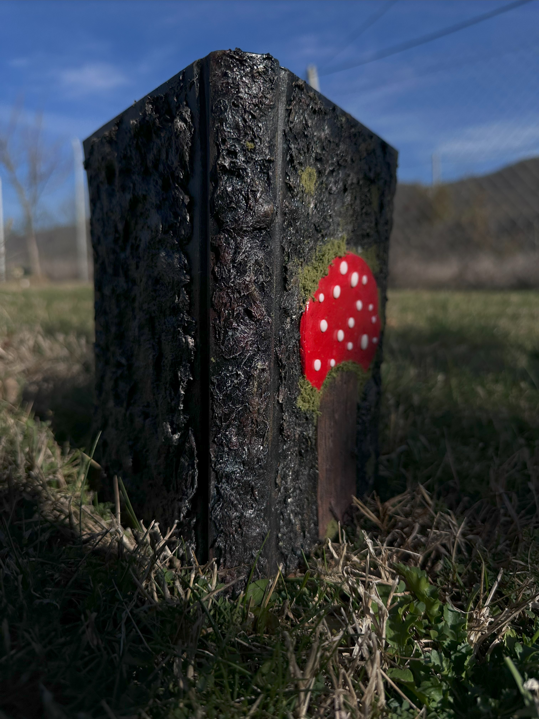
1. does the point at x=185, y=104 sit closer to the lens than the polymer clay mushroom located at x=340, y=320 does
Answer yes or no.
yes
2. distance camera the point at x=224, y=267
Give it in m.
0.210 m
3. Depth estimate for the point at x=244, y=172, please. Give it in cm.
20.8 cm
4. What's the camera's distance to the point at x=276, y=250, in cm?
21.9 cm
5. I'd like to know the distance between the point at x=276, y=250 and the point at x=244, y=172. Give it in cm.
2.6 cm
